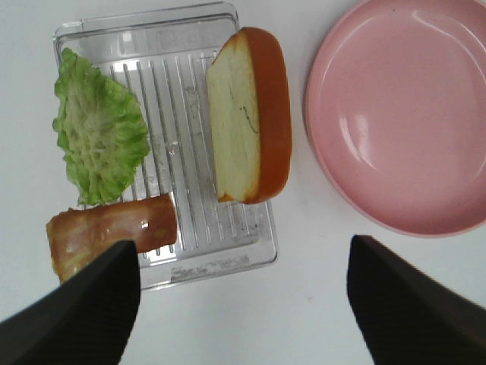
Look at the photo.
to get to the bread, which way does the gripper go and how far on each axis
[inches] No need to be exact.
0 in right, 1 in up and 4 in forward
